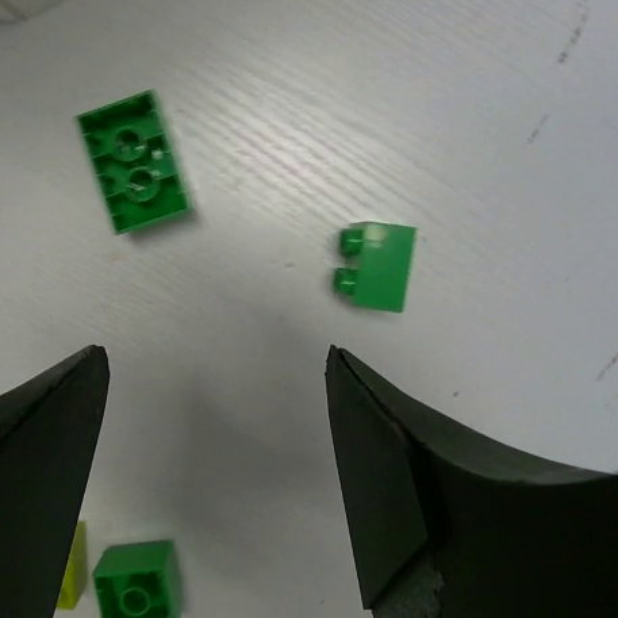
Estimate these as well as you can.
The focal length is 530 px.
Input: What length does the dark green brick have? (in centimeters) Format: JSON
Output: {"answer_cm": 4.7}
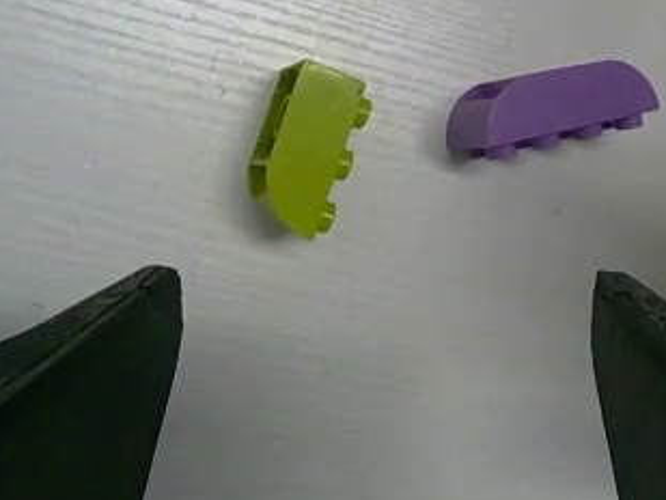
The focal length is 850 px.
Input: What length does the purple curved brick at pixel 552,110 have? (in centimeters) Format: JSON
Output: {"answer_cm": 6.8}
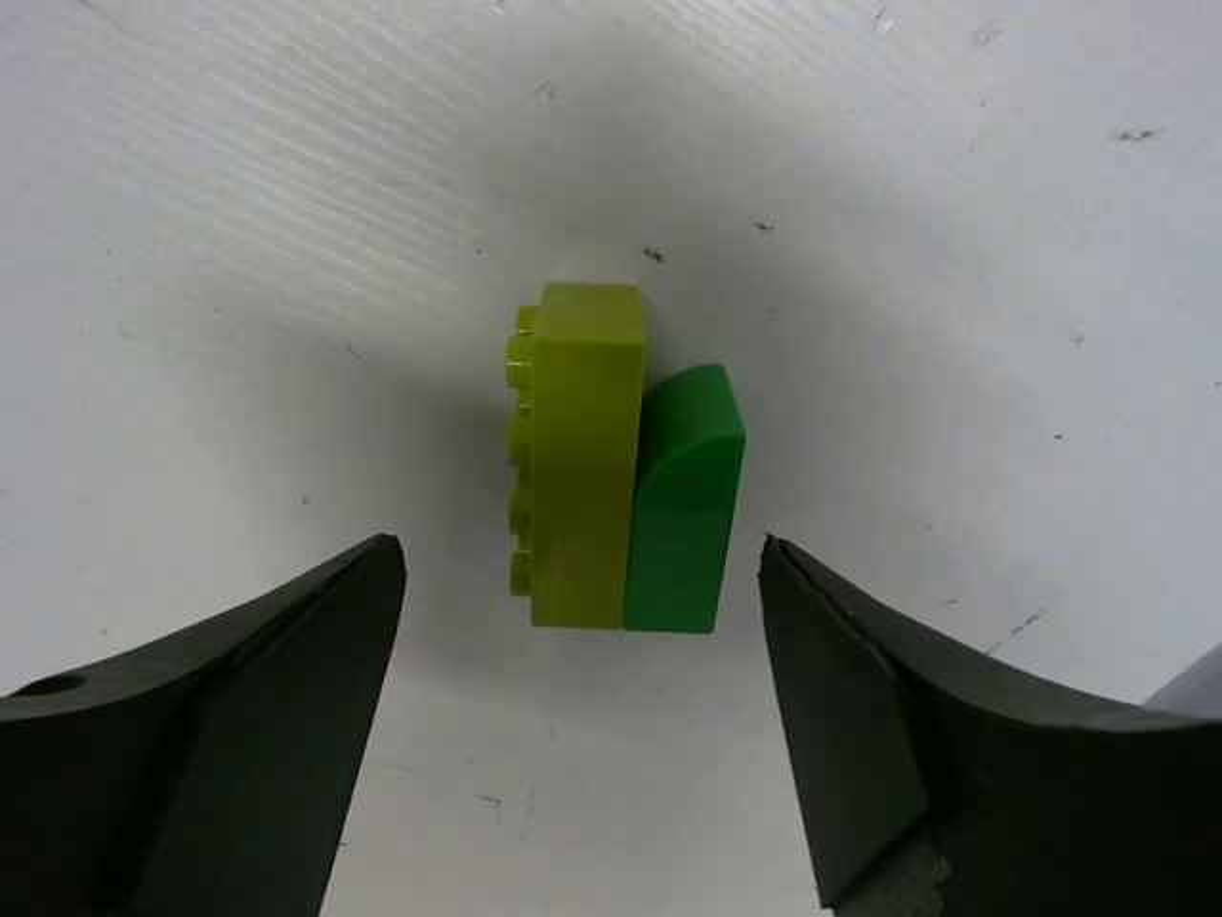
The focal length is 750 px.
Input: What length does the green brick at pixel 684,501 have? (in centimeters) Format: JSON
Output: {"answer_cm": 5.5}
